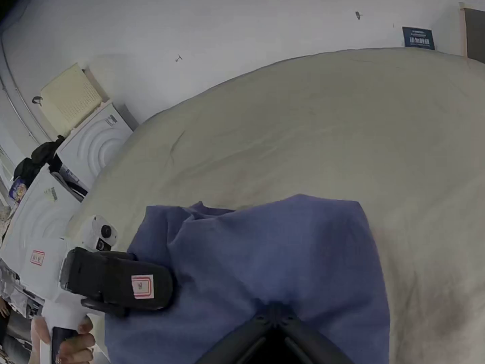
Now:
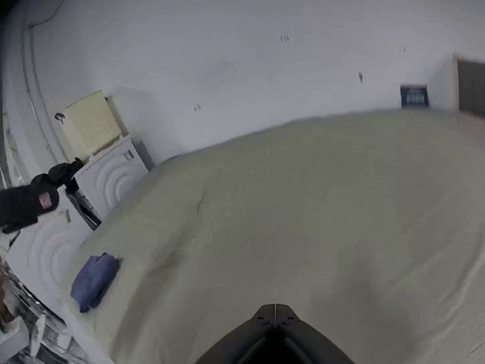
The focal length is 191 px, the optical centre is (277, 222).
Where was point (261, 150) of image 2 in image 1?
[247, 86]
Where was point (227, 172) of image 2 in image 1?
[208, 110]
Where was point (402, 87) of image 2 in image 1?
[405, 29]
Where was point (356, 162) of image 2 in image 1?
[357, 83]
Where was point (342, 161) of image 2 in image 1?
[341, 83]
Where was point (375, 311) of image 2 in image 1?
[408, 247]
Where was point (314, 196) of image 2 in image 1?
[308, 114]
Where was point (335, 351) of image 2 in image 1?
on the gripper
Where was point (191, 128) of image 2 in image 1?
[173, 81]
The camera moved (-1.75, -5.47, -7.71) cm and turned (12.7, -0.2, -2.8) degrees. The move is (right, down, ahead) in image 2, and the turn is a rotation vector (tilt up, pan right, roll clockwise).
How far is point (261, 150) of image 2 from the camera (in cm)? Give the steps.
In image 1: (247, 86)
Lens distortion: too large to triangulate
Depth by eye ≈ 69.1 cm
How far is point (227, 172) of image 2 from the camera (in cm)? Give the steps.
In image 1: (208, 110)
Lens distortion: too large to triangulate
Depth by eye ≈ 60.5 cm
